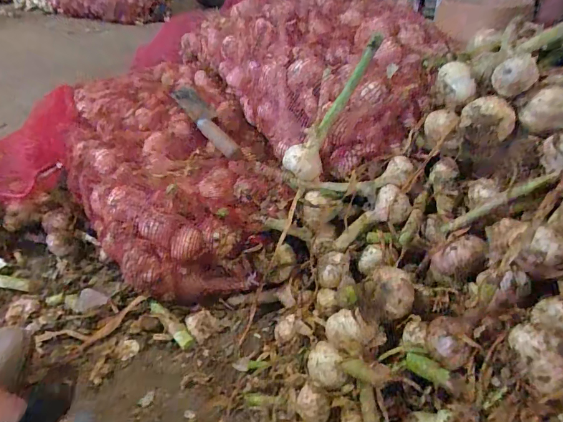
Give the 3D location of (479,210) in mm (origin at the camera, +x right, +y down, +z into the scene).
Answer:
(222, -1, 425)

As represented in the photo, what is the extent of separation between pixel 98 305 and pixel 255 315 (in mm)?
234

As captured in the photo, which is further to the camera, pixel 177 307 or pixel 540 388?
pixel 177 307

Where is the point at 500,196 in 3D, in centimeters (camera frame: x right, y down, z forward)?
(23.9, -1.6, 41.4)

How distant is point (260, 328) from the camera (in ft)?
1.82

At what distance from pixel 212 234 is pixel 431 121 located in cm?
32.0

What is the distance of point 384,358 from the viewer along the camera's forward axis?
0.43m

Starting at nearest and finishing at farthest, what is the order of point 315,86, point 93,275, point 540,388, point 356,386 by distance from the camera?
point 540,388, point 356,386, point 315,86, point 93,275

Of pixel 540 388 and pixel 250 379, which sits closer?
pixel 540 388

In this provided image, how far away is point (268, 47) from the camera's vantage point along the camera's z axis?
658 mm

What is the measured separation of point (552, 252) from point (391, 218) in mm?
195

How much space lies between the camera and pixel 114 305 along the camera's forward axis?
1.910ft

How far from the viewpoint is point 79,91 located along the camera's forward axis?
2.661ft

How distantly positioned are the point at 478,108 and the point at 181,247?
1.327 ft

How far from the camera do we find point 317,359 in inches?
18.28

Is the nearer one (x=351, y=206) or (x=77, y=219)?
(x=351, y=206)

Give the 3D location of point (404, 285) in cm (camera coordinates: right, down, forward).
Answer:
(14.4, 8.7, 44.5)

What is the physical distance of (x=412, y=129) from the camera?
0.52 m

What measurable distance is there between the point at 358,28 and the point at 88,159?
49.0 cm

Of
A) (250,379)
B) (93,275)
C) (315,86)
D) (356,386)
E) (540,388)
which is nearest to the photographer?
(540,388)

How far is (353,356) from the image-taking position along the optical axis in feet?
1.43

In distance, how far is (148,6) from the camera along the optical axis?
2.37m

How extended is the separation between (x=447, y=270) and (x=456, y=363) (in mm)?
107
